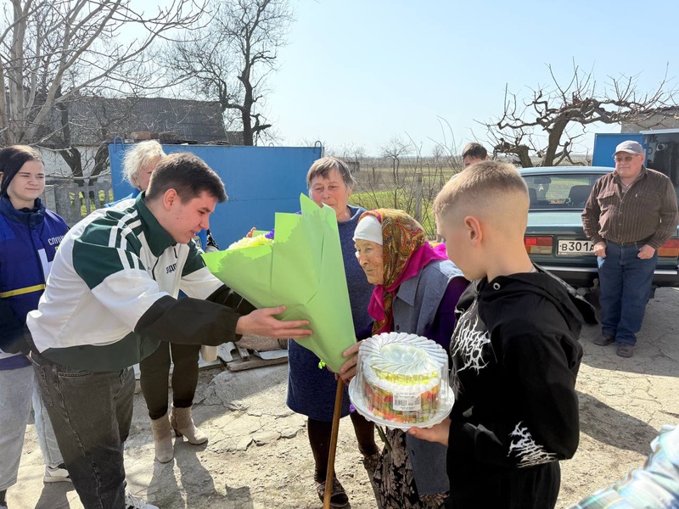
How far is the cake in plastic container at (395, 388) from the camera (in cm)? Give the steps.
Edge pixels: (348, 390), (453, 391)
Actual span ~ 31.4 cm
Span in the image = sqrt((453 - 348)**2 + (391 - 390)**2) = 105 px
Focal length ~ 440 px
Distance = focal length * actual span / span in the image = 440 * 31.4 / 105 = 131.6 cm
